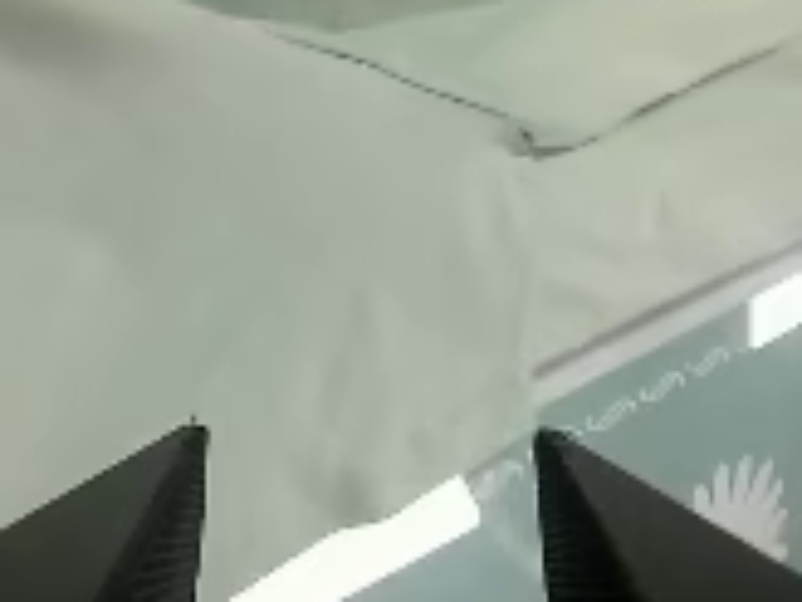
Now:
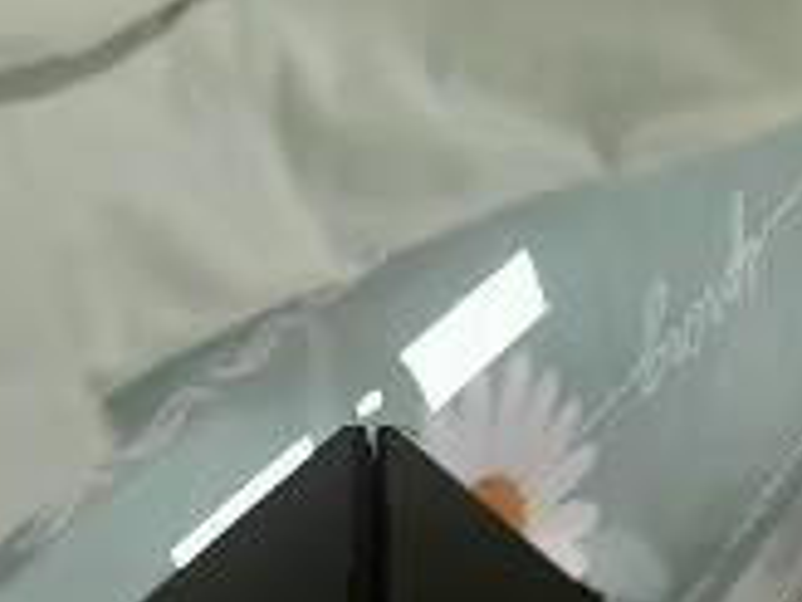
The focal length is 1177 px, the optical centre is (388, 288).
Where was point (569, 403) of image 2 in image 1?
[779, 512]
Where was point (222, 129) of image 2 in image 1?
[682, 237]
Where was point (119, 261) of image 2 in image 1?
[619, 300]
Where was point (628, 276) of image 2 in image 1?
out of view
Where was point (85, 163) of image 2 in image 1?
[624, 231]
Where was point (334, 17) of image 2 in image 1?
[747, 188]
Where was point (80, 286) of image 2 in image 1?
[599, 307]
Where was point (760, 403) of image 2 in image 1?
out of view
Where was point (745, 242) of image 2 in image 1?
out of view
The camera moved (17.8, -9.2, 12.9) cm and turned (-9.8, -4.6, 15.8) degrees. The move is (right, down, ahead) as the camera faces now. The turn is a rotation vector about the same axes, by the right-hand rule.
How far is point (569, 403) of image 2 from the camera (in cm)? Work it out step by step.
Match in image 1: (779, 512)
Lens distortion: small
Corrected for the turn = (779, 512) rotated by (9.8, 4.6, -15.8) degrees = (902, 184)
Shift in x = 902 - 569 = 333 px
Pixels from centre = 902 - 388 = 514 px
Depth = (focal length * move right - pixels from centre * move ahead) / shift = (1177 * 17.8 - 514 * 12.9) / 333 = (20950.6 - 6630.6) / 333 = 14320 / 333 = 43.0 cm
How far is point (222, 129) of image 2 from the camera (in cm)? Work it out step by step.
Match in image 1: (682, 237)
Lens distortion: small
Corrected for the turn = (682, 237) rotated by (9.8, 4.6, -15.8) degrees = (739, -66)
Shift in x = 739 - 222 = 517 px
Pixels from centre = 739 - 388 = 351 px
Depth = (focal length * move right - pixels from centre * move ahead) / shift = (1177 * 17.8 - 351 * 12.9) / 517 = (20950.6 - 4527.9) / 517 = 16422.7 / 517 = 31.8 cm
